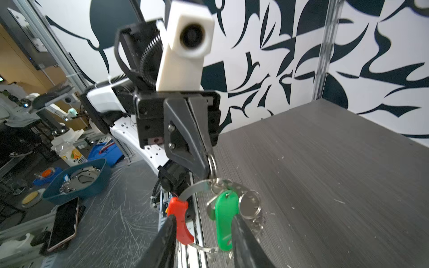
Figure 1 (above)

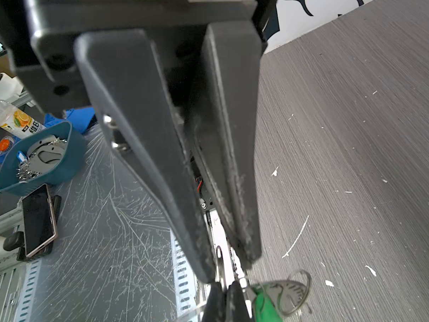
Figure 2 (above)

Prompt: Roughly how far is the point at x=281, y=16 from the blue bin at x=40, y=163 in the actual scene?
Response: about 76.6 cm

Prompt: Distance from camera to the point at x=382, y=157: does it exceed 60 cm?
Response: no

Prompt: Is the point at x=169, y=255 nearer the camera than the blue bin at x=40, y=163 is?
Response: yes

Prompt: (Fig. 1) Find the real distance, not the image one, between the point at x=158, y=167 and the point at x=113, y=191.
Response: about 32.7 cm

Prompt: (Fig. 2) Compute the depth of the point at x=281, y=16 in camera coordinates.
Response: about 62.7 cm

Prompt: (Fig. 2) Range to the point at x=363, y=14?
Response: about 55.4 cm

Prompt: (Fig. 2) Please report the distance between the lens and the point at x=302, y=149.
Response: about 45.3 cm

